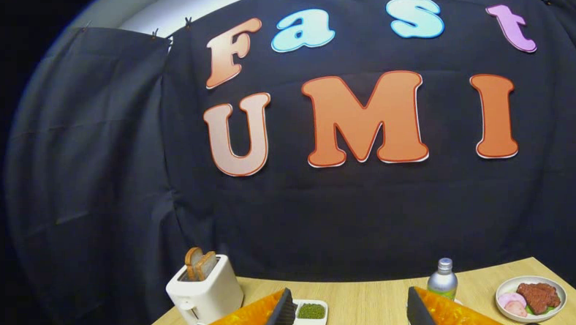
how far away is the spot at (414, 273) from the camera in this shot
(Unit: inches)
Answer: 25
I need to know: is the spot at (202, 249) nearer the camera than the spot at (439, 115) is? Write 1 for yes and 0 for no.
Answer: 0
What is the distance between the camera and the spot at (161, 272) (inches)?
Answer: 33
